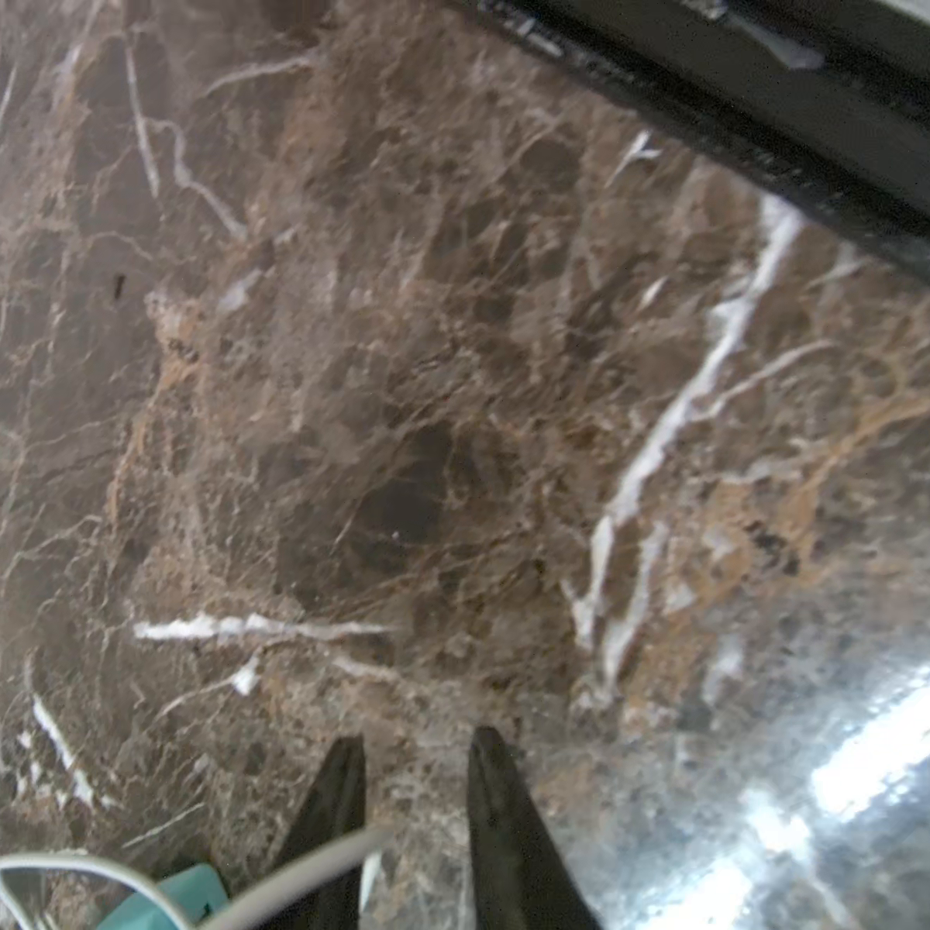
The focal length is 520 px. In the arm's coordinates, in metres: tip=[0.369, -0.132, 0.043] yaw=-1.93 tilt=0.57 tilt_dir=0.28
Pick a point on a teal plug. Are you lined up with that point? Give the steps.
Teal plug: at (194, 886)
Going straight down, the gripper lands at: (466, 688)
Error right in the picture ≈ -0.079 m
Error up in the picture ≈ -0.064 m
Picture right, in the arm's axes = (cos(yaw), sin(yaw)) = (cos(-1.93), sin(-1.93)) = (-0.352, -0.936)
Picture up, in the arm's axes = (-sin(yaw), cos(yaw)) = (0.936, -0.352)
Move = error right × picture right + error up × picture up = -0.079 × (-0.352, -0.936) + (-0.064) × (0.936, -0.352) = (-0.032, 0.096) m
Target = tip + move = (0.369, -0.132) + (-0.032, 0.096) = (0.337, -0.036) m
Length of the move = √((-0.032)² + 0.096²) = 0.101 m
Lined up (within 0.02 m)? 0.101 ≥ 0.02, so no
